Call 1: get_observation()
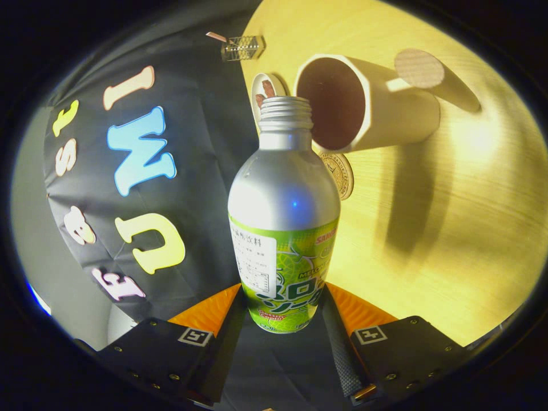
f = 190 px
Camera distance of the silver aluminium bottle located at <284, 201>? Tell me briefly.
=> Maybe 3.1 in.
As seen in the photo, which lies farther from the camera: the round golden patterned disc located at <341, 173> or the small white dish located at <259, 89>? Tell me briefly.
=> Looks like the small white dish.
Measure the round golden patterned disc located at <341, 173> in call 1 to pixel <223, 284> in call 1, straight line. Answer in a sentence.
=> The distance is about 31.5 in.
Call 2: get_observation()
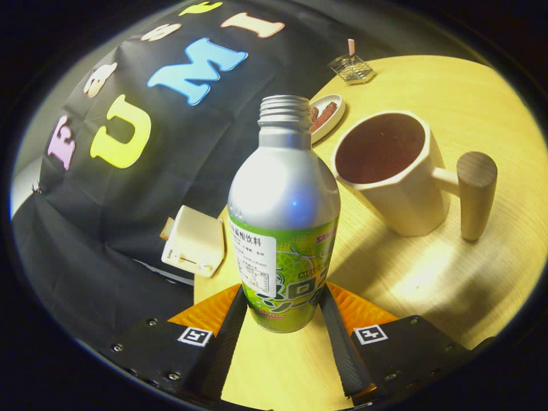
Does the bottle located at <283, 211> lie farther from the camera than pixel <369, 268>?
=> no
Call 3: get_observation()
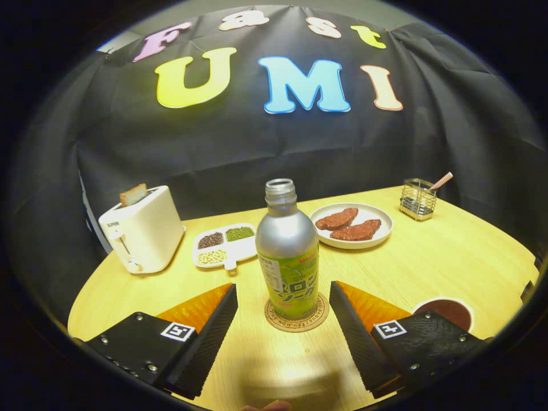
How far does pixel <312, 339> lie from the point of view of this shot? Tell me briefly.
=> About 6.5 in from the camera.
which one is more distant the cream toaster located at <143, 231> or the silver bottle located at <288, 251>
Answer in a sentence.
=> It's the cream toaster.
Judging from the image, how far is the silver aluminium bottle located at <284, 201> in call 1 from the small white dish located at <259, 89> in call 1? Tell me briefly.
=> approx 18.2 in
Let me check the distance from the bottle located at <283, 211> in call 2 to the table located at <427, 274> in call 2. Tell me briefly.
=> Just about 6.3 in.
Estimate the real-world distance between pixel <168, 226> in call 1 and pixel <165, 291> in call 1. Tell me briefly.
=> Looks like 16.9 in.
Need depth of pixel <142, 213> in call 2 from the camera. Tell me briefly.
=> Approximately 26.0 in.
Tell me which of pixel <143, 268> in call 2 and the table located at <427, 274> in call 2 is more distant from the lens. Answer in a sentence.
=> Pixel <143, 268> in call 2 is more distant.
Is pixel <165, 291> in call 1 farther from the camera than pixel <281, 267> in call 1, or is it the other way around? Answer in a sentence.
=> The more distant is pixel <165, 291> in call 1.
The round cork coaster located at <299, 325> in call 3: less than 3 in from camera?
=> no
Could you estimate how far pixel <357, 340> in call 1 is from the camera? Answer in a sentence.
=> It's roughly 2.2 in from the lens.
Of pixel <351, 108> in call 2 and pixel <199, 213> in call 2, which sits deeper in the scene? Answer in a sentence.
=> That would be pixel <199, 213> in call 2.
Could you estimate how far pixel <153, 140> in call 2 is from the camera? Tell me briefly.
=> 22.3 in.
